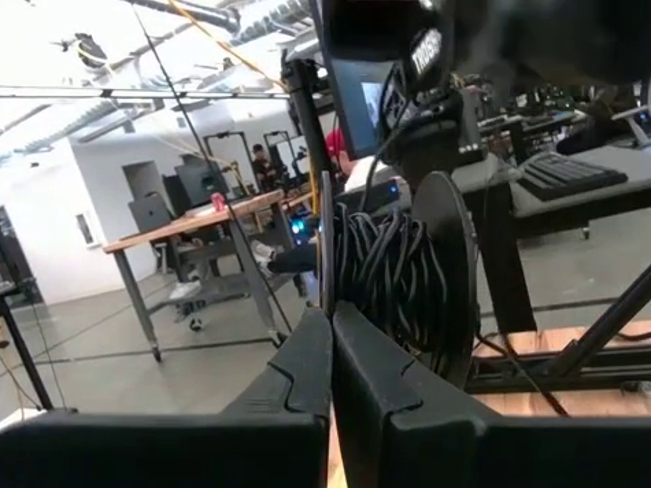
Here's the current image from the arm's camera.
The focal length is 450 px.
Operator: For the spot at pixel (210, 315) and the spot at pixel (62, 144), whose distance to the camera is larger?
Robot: spot at pixel (62, 144)
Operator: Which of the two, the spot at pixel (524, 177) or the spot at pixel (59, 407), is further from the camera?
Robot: spot at pixel (59, 407)
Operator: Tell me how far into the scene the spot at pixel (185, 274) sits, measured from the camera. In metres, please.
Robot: 3.59
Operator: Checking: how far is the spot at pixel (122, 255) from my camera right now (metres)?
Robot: 3.22
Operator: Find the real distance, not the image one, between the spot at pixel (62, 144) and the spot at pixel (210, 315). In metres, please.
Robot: 3.28
